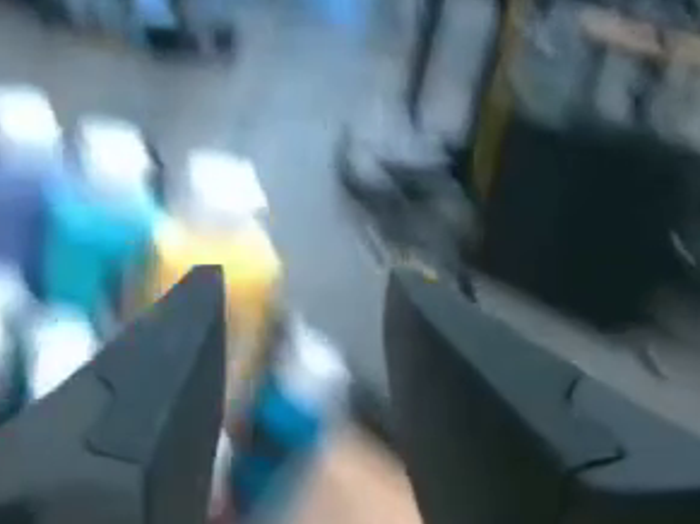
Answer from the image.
Distance, point x=263, y=30 to point x=70, y=243, in meters? No need to be exact. Just the number. 5.16
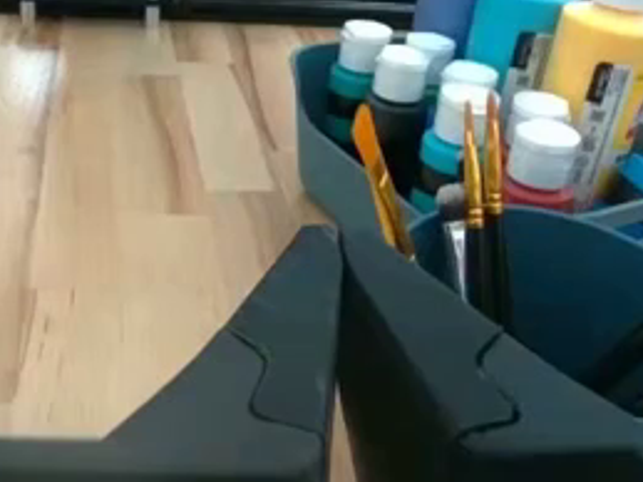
Distance, point x=353, y=311 to point x=572, y=90, in meters? No need to be exact. Just the number. 0.32
